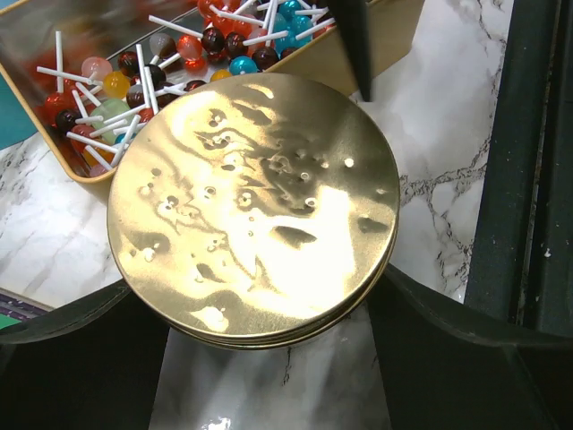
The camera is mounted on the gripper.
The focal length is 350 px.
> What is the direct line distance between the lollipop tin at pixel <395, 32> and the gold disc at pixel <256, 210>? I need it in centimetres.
13.9
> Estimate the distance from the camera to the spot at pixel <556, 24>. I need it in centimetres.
21.0
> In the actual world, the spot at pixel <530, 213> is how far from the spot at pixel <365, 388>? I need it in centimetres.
11.4
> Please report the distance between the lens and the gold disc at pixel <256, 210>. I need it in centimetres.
9.3
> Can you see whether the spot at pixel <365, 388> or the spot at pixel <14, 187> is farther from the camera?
spot at pixel <14, 187>
